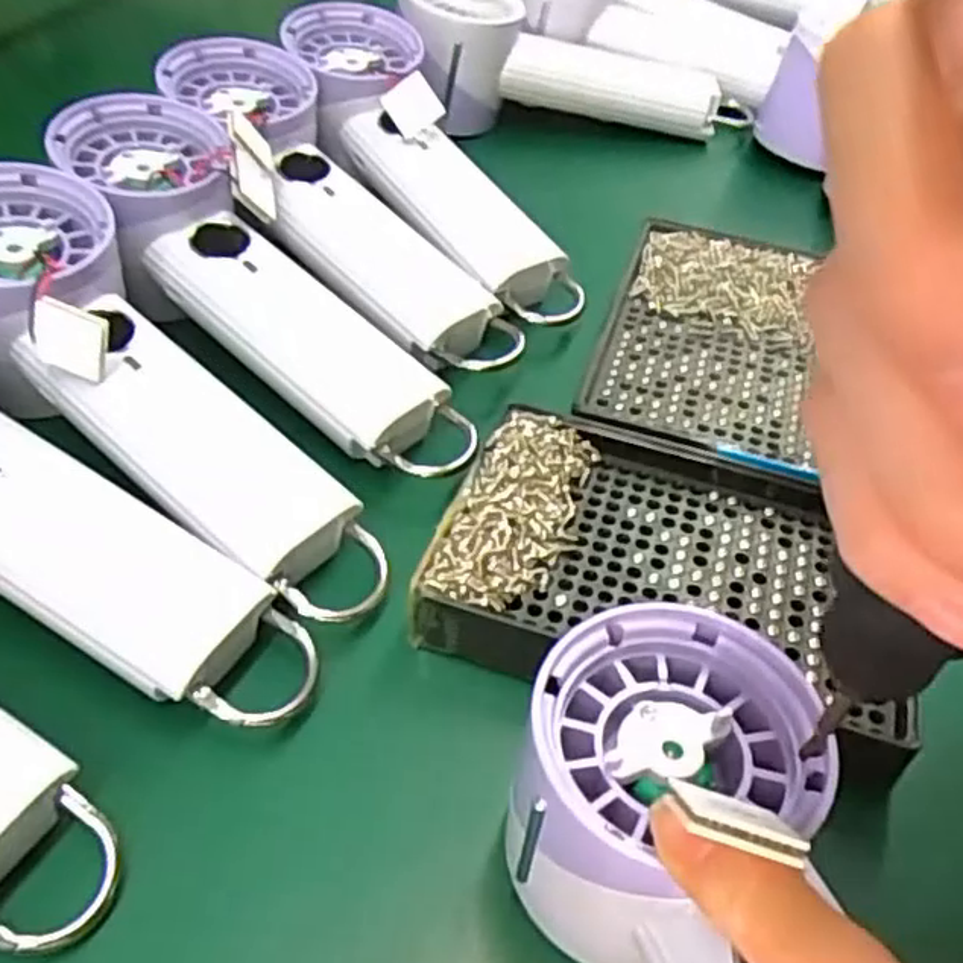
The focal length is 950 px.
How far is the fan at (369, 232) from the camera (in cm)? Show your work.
Edge pixels: (192, 39), (462, 370)
Real size ~ 16.8 cm
Size in the image = sqrt((462 - 192)**2 + (370 - 39)**2) = 427 px
Depth = focal length * real size / size in the image = 950 * 16.8 / 427 = 37.4 cm
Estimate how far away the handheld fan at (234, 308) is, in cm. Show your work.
Edge pixels: (86, 98), (421, 477)
Real size ~ 18.0 cm
Size in the image = sqrt((421 - 86)**2 + (477 - 98)**2) = 506 px
Depth = focal length * real size / size in the image = 950 * 18.0 / 506 = 33.8 cm
